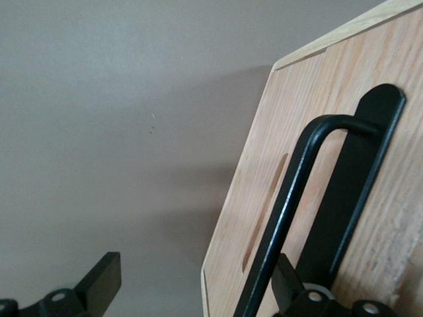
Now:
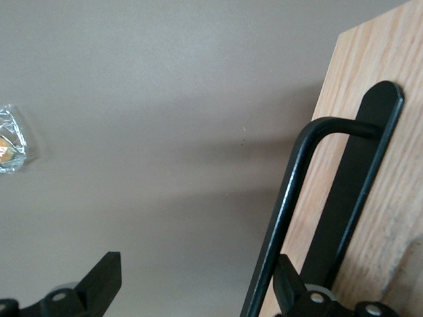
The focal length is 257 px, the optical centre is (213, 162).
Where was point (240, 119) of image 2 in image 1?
[147, 105]
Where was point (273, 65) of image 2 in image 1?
[181, 52]
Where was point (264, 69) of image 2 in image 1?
[171, 55]
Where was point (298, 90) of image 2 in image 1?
[206, 80]
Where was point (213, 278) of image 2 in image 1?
hidden
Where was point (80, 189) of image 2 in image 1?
out of view
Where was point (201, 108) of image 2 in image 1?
[104, 91]
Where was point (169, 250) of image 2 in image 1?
[66, 249]
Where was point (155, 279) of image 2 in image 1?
[48, 284]
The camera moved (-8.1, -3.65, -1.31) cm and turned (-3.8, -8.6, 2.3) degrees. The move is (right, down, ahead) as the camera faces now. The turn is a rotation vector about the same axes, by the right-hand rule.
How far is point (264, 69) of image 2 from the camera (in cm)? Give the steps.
Match in image 1: (171, 55)
Lens distortion: small
Without the rotation = (171, 55) rotated by (3.8, 8.6, -2.3) degrees = (205, 37)
Parallax in x = 205 - 264 = -59 px
Pixels from centre = 205 - 213 = -8 px
Depth = (focal length * move right - pixels from centre * move ahead) / parallax = (257 * (-8.1) - (-8) * (-1.31)) / (-59) = (-2081.7 - 10.48) / (-59) = -2092.18 / (-59) = 35.5 cm
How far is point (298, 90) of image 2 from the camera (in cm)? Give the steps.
Match in image 1: (206, 80)
Lens distortion: small
Without the rotation = (206, 80) rotated by (3.8, 8.6, -2.3) degrees = (241, 60)
Parallax in x = 241 - 298 = -57 px
Pixels from centre = 241 - 213 = 28 px
Depth = (focal length * move right - pixels from centre * move ahead) / parallax = (257 * (-8.1) - 28 * (-1.31)) / (-57) = (-2081.7 - (-36.68)) / (-57) = -2045.02 / (-57) = 35.9 cm
